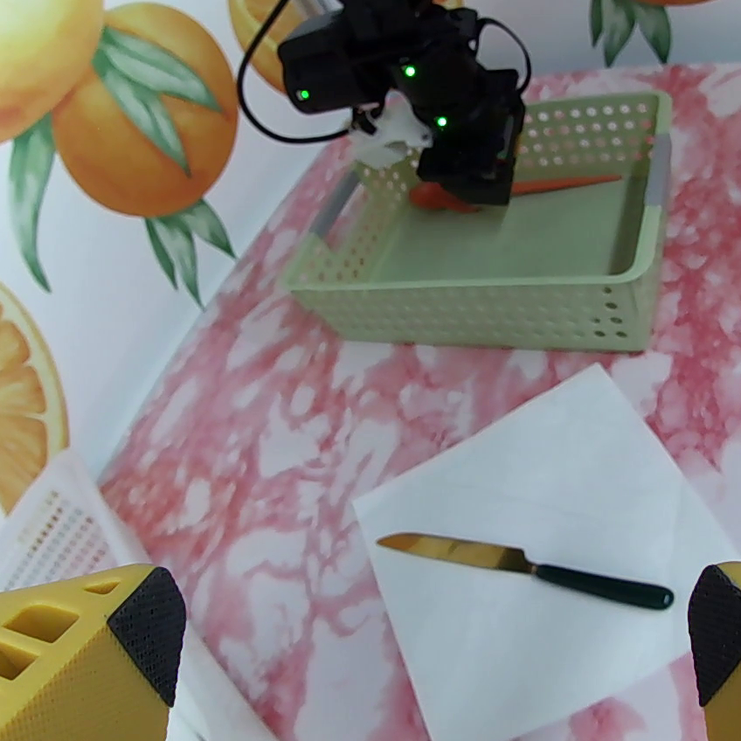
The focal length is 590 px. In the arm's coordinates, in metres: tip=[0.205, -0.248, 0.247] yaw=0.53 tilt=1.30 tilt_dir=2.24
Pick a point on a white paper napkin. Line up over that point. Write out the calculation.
White paper napkin: at (570, 481)
Where the gripper would land: (616, 696)
Gap right in the picture ≈ -0.006 m
Gap up in the picture ≈ 0.139 m
Picture right, in the arm's axes = (cos(yaw), sin(yaw)) = (cos(0.53), sin(0.53)) = (0.863, 0.506)
Picture up, in the arm's axes = (-sin(yaw), cos(yaw)) = (-0.506, 0.863)
Move = gap right × picture right + gap up × picture up = -0.006 × (0.863, 0.506) + 0.139 × (-0.506, 0.863) = (-0.076, 0.117) m
Goal = tip + move = (0.205, -0.248) + (-0.076, 0.117) = (0.129, -0.131) m
Length of the move = √((-0.076)² + 0.117²) = 0.140 m
Lined up to begin with (within 0.02 m)? 0.140 ≥ 0.02, so no
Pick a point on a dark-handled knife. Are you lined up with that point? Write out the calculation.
Dark-handled knife: at (465, 552)
Where the gripper would land: (616, 696)
Gap right in the picture ≈ -0.076 m
Gap up in the picture ≈ 0.107 m
Picture right, in the arm's axes = (cos(yaw), sin(yaw)) = (cos(0.53), sin(0.53)) = (0.863, 0.506)
Picture up, in the arm's axes = (-sin(yaw), cos(yaw)) = (-0.506, 0.863)
Move = gap right × picture right + gap up × picture up = -0.076 × (0.863, 0.506) + 0.107 × (-0.506, 0.863) = (-0.120, 0.054) m
Goal = tip + move = (0.205, -0.248) + (-0.120, 0.054) = (0.085, -0.194) m
Length of the move = √((-0.120)² + 0.054²) = 0.132 m
Lined up (within 0.02 m)? 0.132 ≥ 0.02, so no
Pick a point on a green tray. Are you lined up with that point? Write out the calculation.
Green tray: at (592, 297)
Where the gripper would land: (616, 696)
Gap right in the picture ≈ 0.040 m (as if seen from straight overhead; perspective puts the point's pixel left of the landing spot)
Gap up in the picture ≈ 0.219 m
Picture right, in the arm's axes = (cos(yaw), sin(yaw)) = (cos(0.53), sin(0.53)) = (0.863, 0.506)
Picture up, in the arm's axes = (-sin(yaw), cos(yaw)) = (-0.506, 0.863)
Move = gap right × picture right + gap up × picture up = 0.040 × (0.863, 0.506) + 0.219 × (-0.506, 0.863) = (-0.076, 0.209) m
Goal = tip + move = (0.205, -0.248) + (-0.076, 0.209) = (0.129, -0.039) m
Length of the move = √((-0.076)² + 0.209²) = 0.222 m
Lined up (within 0.02 m)? 0.222 ≥ 0.02, so no
